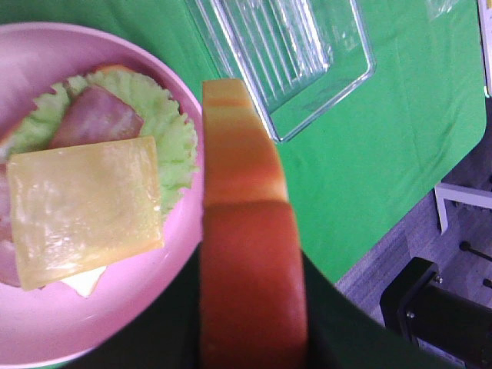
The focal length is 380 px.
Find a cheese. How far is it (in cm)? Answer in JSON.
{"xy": [86, 200], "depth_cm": 23.5}
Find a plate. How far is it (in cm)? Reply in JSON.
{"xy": [50, 326], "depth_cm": 25.0}
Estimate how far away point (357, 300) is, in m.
1.632
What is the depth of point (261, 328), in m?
0.066
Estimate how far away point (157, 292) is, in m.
0.280
